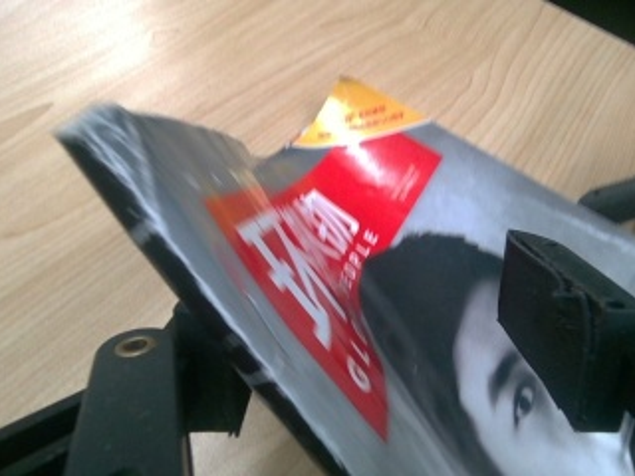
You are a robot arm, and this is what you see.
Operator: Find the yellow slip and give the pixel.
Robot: (358, 112)
